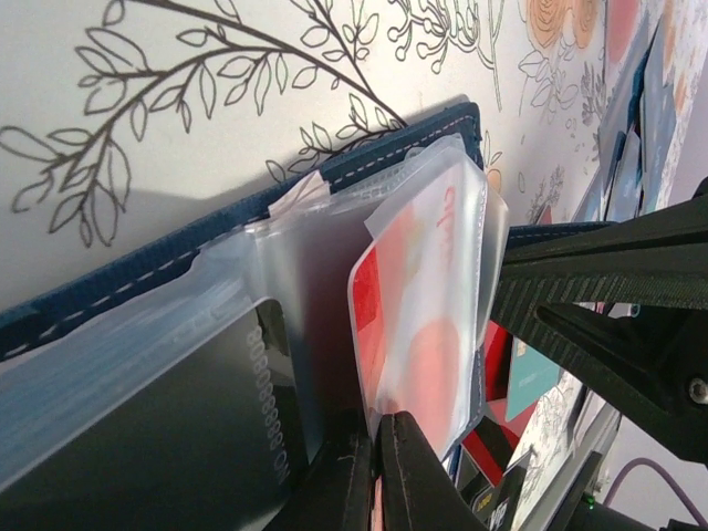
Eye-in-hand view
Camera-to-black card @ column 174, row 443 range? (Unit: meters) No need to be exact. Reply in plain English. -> 0.06 meters or so.
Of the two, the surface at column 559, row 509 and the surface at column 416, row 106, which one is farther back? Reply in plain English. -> The surface at column 559, row 509, it's more distant.
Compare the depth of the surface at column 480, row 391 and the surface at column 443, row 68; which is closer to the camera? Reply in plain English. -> The surface at column 443, row 68 is in front.
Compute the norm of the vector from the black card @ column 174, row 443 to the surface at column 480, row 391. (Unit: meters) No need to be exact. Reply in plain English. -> 0.12 meters
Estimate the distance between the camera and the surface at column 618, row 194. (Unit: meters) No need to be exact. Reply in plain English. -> Roughly 0.28 meters.
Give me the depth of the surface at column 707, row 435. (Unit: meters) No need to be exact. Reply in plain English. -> The depth is 0.13 meters.
